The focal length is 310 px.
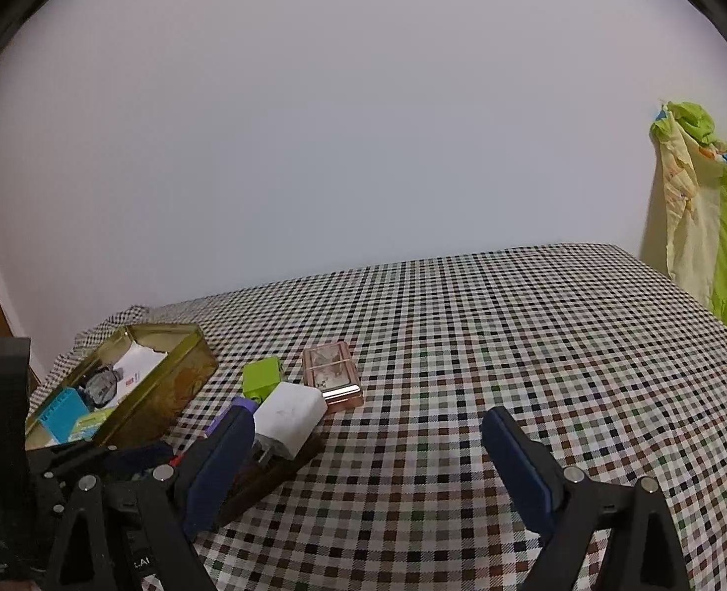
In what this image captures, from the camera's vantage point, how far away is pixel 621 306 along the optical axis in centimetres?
24.8

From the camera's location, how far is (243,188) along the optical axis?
397 millimetres

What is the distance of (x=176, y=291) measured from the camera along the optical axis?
49.3 centimetres

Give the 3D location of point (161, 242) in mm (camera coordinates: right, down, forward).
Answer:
(-358, -100, 453)

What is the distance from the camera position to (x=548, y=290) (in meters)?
0.308

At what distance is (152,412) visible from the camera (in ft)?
0.656

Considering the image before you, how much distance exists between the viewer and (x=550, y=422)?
0.520 feet

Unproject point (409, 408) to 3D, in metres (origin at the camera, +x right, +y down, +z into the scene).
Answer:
(0.032, 0.077, 0.199)

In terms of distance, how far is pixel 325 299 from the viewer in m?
0.378

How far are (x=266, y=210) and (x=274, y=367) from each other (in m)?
0.271

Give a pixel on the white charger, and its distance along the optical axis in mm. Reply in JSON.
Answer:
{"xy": [289, 419], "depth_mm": 169}

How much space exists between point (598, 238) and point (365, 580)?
0.583 metres

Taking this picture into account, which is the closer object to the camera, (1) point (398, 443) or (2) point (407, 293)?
(1) point (398, 443)

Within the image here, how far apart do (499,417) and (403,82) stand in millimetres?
444

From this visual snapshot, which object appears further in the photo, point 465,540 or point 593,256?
point 593,256

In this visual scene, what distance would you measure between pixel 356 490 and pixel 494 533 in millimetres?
80

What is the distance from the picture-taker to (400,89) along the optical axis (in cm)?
36.8

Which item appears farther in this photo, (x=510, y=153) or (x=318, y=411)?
(x=510, y=153)
